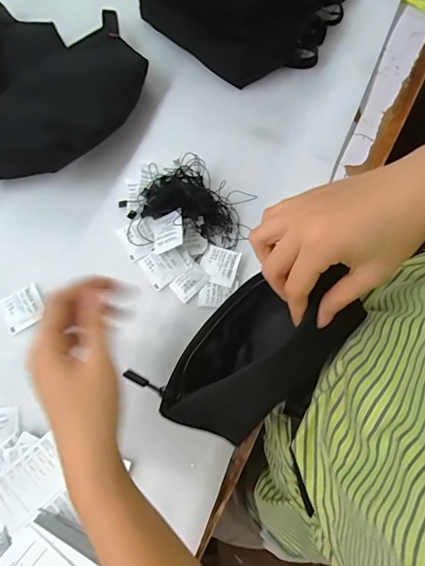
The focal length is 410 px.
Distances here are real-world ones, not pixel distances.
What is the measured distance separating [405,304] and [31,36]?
18.79 inches

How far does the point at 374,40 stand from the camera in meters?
0.482

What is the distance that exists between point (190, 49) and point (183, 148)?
118mm

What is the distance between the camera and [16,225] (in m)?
0.458

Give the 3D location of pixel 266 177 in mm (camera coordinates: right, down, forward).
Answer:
(62, -123, 466)

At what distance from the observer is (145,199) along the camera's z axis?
445mm

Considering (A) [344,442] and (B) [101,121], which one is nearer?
(A) [344,442]

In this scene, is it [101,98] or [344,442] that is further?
[101,98]

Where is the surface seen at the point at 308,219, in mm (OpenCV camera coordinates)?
(61, -40, 256)

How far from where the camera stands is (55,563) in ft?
1.222

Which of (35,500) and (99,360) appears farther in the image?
(35,500)

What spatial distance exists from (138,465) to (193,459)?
0.181 ft

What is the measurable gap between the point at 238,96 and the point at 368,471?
1.324 ft

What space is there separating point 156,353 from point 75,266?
0.437 ft

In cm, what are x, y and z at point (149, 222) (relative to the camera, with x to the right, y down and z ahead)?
(-7.0, -6.8, 45.1)

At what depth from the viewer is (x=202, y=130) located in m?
0.462

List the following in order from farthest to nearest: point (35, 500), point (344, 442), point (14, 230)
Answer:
1. point (14, 230)
2. point (35, 500)
3. point (344, 442)

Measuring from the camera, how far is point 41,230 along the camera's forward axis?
0.460 meters

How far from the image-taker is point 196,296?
0.438 metres

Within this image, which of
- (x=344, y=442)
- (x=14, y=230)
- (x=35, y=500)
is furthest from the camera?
(x=14, y=230)

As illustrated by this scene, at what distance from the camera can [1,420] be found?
1.390ft

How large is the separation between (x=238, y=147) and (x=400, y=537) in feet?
1.278

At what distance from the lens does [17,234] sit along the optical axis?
1.498ft
